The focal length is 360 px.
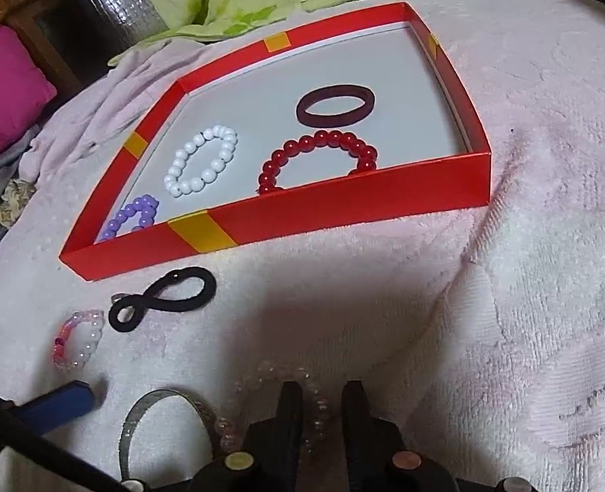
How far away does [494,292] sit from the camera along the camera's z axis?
0.12 m

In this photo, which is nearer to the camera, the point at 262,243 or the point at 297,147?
the point at 262,243

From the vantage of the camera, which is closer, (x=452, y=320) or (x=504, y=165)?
(x=452, y=320)

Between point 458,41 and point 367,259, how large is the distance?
0.821 ft

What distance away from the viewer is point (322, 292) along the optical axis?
0.486 ft

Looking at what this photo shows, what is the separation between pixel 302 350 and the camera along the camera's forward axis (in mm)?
135

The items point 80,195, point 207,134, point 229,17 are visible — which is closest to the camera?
point 207,134

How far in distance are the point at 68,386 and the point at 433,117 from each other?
0.24m

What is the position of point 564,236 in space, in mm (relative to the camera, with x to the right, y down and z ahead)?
(108, -8, 121)

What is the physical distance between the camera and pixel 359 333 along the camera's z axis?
130mm

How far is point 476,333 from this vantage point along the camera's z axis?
0.11m

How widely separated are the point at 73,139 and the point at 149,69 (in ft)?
0.65

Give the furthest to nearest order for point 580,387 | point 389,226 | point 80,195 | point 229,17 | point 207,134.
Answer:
point 229,17
point 80,195
point 207,134
point 389,226
point 580,387

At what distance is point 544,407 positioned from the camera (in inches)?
3.41

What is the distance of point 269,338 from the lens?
5.68 inches

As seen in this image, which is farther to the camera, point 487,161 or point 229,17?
point 229,17

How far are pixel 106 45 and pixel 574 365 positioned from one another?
1285 millimetres

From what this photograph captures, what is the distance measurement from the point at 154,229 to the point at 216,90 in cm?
23.6

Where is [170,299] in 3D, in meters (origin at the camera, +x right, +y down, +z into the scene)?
(-0.069, 0.026, 0.177)

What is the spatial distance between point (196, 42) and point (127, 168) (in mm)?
465

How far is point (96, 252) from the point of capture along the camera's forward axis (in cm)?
20.1

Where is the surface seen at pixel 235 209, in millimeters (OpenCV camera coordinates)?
(-30, -17, 162)

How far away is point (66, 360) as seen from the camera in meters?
0.20
